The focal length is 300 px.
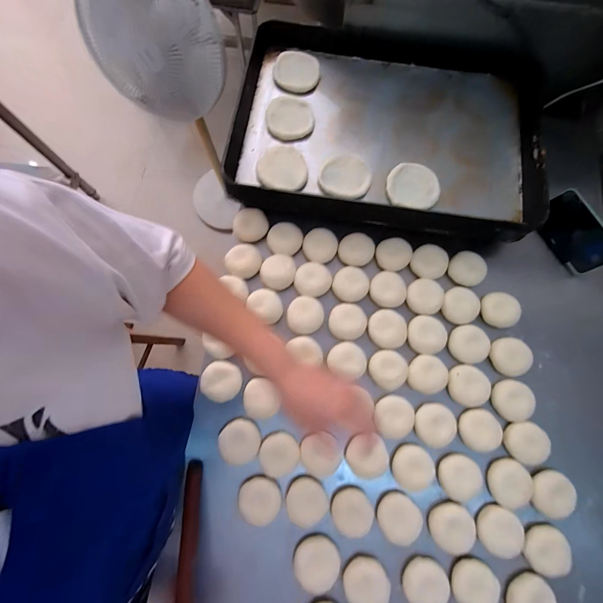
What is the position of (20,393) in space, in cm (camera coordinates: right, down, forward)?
(-17.1, 5.6, 18.0)

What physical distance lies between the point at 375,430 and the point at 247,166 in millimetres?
554

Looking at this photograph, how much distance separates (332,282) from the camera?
22.74 inches

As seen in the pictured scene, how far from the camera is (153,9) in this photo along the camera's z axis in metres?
0.696

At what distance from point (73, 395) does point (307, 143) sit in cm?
58.9

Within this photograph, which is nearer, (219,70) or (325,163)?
(325,163)

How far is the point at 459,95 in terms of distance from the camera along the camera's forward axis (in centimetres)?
64.6

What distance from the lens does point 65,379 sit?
8.12 inches

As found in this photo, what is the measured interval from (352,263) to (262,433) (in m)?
0.361

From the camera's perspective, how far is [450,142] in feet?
1.999

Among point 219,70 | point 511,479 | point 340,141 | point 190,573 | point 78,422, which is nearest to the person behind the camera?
point 78,422

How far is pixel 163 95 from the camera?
83.9 centimetres

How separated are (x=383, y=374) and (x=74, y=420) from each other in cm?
44.9

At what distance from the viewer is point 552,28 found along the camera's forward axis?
589 mm

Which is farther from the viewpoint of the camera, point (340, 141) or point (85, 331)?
point (340, 141)

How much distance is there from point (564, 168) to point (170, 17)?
3.108 ft

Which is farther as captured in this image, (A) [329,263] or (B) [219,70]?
(B) [219,70]

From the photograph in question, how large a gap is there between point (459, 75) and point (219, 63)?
0.591 meters

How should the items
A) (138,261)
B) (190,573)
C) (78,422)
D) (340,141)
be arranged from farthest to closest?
1. (340,141)
2. (190,573)
3. (138,261)
4. (78,422)

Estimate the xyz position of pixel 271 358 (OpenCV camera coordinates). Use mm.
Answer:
(-39, 74, 382)

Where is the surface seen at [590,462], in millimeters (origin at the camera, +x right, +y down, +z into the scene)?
(517, 287, 531)

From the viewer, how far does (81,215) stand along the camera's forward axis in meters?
0.240

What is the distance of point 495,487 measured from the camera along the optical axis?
50.1cm
